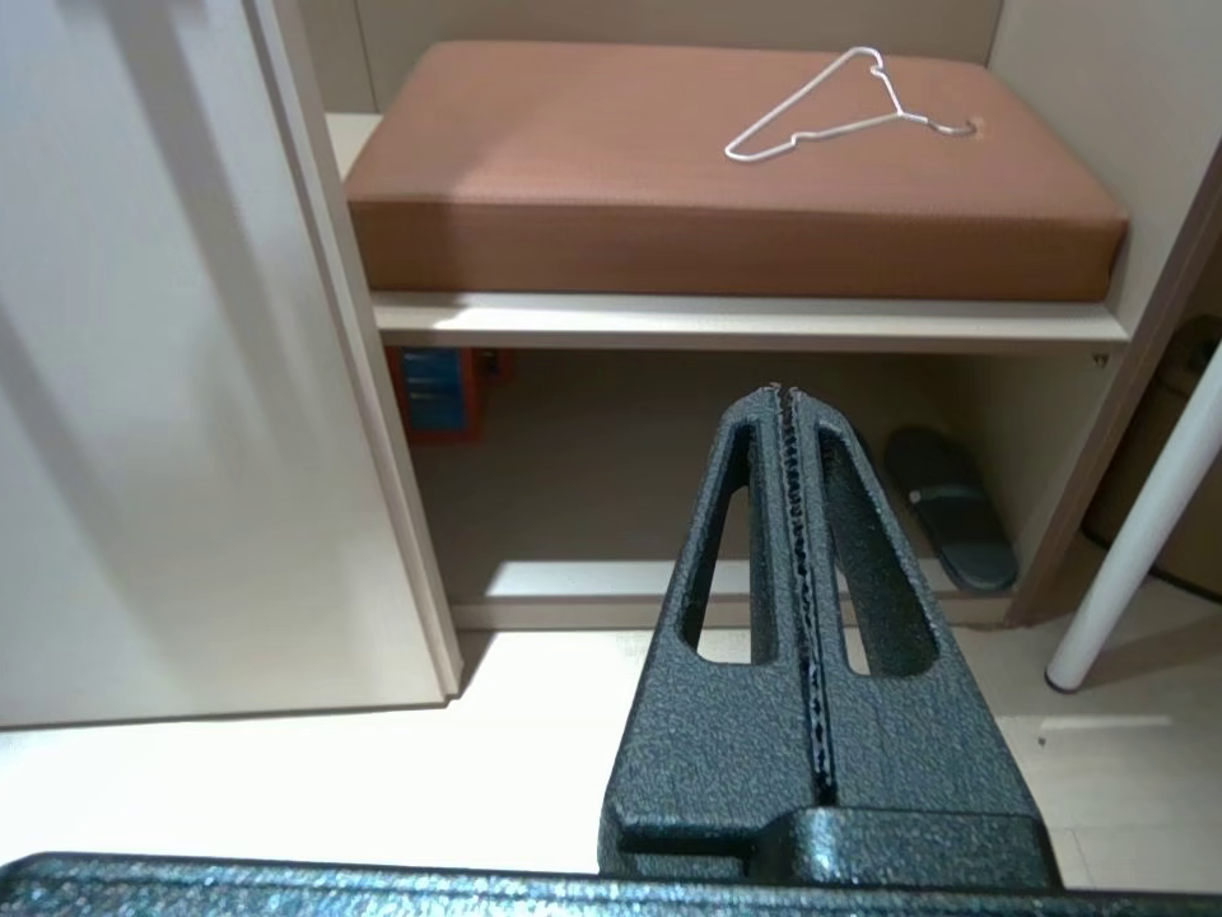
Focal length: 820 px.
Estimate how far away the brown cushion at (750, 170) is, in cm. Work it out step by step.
Actual span: about 68.2 cm
Edges: (356, 164), (1091, 176)
Span in the image = sqrt((1091 - 356)^2 + (176 - 164)^2) = 735 px
Depth = focal length * actual span / span in the image = 820 * 68.2 / 735 = 76.1 cm
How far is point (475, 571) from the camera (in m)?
0.99
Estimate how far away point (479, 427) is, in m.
1.14
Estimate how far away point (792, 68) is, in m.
0.98
